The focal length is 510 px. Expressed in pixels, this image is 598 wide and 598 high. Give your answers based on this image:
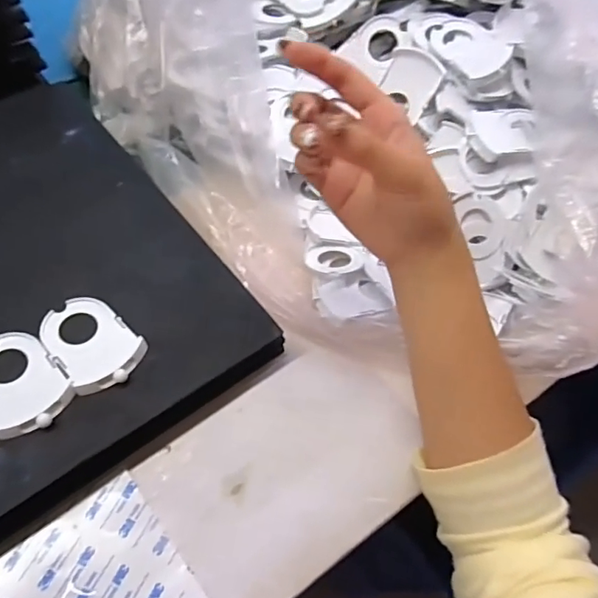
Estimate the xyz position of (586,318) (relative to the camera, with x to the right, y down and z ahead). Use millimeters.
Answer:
(220, 18, 408)

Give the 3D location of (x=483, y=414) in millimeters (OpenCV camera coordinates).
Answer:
(130, 84, 364)

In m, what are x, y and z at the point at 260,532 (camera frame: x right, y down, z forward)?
(-0.028, 0.168, 0.348)

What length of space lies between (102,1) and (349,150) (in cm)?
39.5

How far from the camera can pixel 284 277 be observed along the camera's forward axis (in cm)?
45.7

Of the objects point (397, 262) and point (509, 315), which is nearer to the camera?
point (397, 262)

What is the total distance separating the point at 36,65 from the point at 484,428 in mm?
544

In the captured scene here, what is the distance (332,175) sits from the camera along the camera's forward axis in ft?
1.109

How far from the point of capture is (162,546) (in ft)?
1.103

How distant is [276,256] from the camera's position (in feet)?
1.530

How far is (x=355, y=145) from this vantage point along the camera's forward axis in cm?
29.1

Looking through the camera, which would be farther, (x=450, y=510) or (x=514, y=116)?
(x=514, y=116)

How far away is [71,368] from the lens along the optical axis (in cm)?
35.6

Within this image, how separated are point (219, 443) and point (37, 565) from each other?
148 mm

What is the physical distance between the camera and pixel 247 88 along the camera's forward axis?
48.7 centimetres

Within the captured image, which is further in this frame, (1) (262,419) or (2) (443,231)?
(1) (262,419)

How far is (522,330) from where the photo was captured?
0.417m

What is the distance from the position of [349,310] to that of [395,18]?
312 mm

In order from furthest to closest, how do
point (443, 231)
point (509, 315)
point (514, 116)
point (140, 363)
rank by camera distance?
1. point (514, 116)
2. point (509, 315)
3. point (140, 363)
4. point (443, 231)

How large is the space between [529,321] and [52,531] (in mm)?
388

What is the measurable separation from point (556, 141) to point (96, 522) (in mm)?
492

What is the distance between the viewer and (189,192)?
0.483m

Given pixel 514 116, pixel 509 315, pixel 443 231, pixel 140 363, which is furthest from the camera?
pixel 514 116
